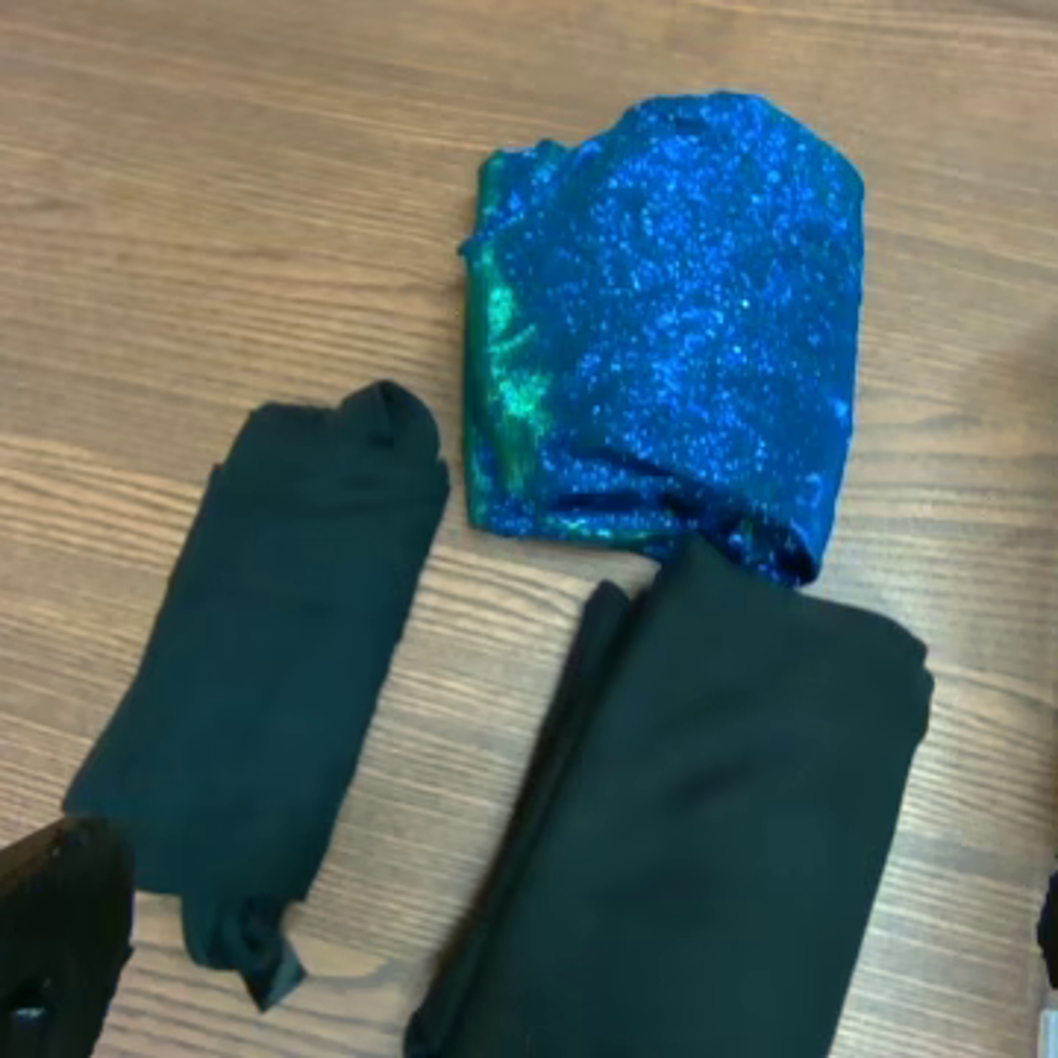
Query: Is the 22 cm finger gap wide enough to fit the sparkly blue cloth at (662, 251)?
Result: Yep
Query: The sparkly blue cloth at (662, 251) doesn't move. Which way, right or left, does the black cloth at (224, 753) need to travel in the image to reach it?
Result: Right
Query: Compared to the sparkly blue cloth at (662, 251), is the black cloth at (224, 753) down or up on screen?
Result: Down
